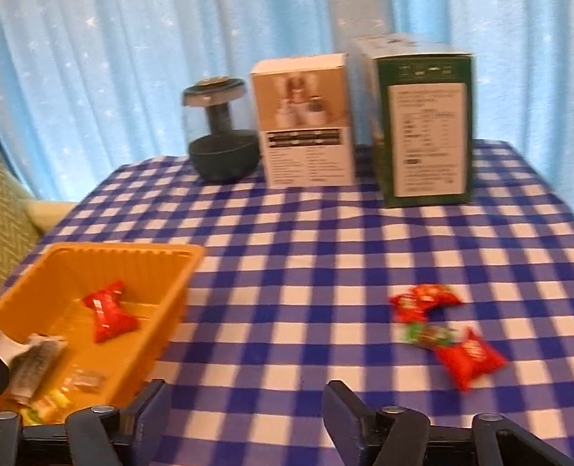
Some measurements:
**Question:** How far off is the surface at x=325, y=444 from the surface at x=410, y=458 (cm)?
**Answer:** 26.0 centimeters

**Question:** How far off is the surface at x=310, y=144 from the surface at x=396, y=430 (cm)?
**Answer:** 58.2 centimeters

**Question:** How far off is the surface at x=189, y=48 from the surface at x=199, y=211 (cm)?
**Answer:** 48.6 centimeters

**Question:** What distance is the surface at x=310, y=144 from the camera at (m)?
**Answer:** 0.639 meters

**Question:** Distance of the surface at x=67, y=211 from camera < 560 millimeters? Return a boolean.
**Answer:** false

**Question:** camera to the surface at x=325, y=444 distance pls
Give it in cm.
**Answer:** 30.3 centimeters

